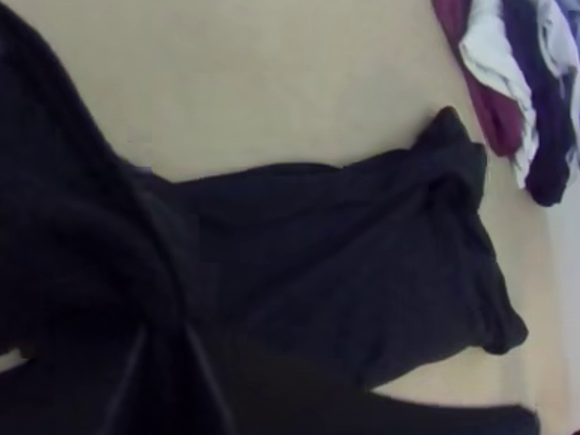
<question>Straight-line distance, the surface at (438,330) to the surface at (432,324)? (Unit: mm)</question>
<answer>12 millimetres</answer>
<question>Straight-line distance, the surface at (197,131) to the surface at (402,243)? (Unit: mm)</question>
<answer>194 millimetres</answer>
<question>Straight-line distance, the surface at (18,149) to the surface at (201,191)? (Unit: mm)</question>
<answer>198 millimetres</answer>
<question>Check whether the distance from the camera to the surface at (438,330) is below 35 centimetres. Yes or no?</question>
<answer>No</answer>
